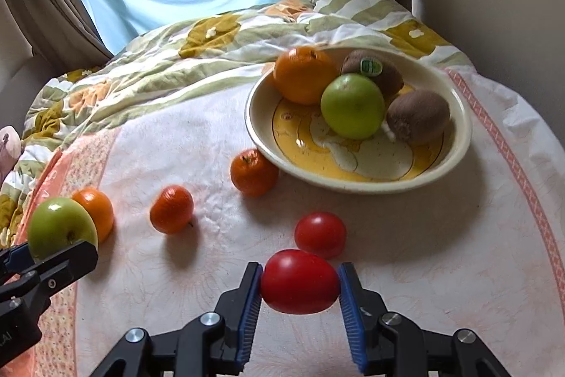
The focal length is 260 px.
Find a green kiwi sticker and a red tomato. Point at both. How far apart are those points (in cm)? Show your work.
Green kiwi sticker: at (371, 68), depth: about 20.5 cm
Red tomato: at (299, 282), depth: about 10.2 cm
Gap in the image plane: about 17.2 cm
Depth gap = 20.5 - 10.2 = 10.3 cm
Total distance = sqrt(gap in the image plane^2 + depth gap^2) = sqrt(17.2^2 + 10.3^2) = 20.0 cm
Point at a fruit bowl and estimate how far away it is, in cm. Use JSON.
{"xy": [292, 134], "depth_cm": 22.3}
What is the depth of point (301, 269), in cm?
10.4
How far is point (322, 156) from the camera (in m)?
0.21
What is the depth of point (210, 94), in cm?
28.7
